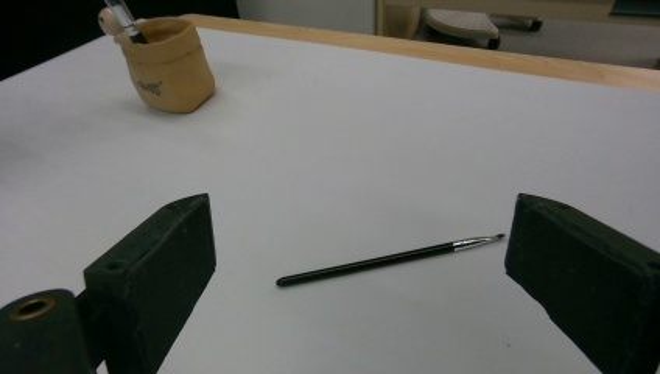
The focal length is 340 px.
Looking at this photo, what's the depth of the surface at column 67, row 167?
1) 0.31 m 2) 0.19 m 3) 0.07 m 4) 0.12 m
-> 1
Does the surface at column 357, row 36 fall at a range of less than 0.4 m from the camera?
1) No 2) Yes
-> 1
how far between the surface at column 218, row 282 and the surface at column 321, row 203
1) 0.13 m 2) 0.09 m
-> 2
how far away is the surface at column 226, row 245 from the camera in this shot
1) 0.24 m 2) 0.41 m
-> 1
